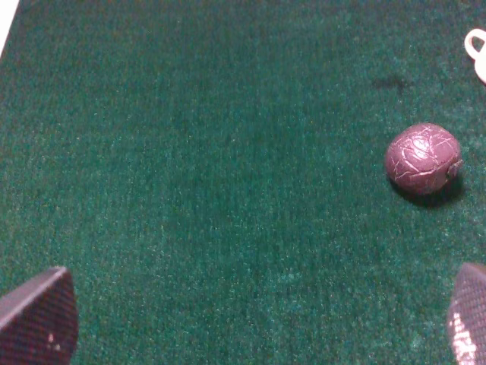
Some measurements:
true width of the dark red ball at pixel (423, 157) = 6.0 centimetres
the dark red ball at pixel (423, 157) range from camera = 37.8 centimetres
